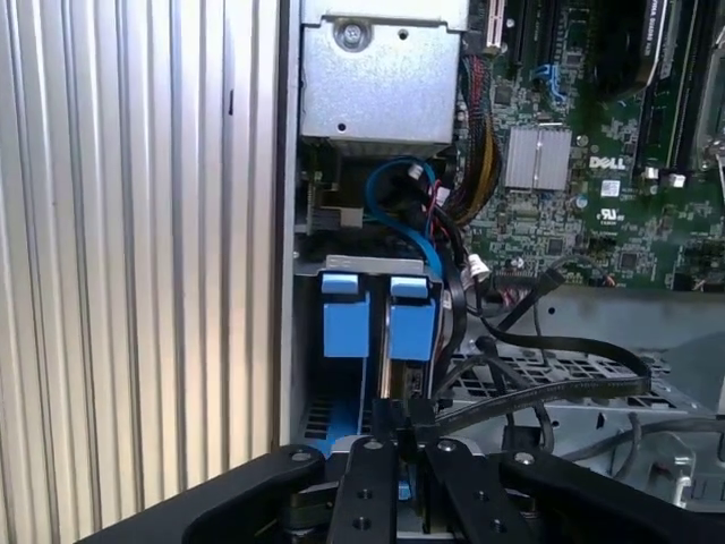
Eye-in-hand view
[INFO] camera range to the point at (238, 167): 0.35 meters.
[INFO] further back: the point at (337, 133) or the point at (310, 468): The point at (337, 133).
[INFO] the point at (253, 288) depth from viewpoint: 0.36 meters.
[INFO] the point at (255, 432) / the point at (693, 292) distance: 0.38 meters.
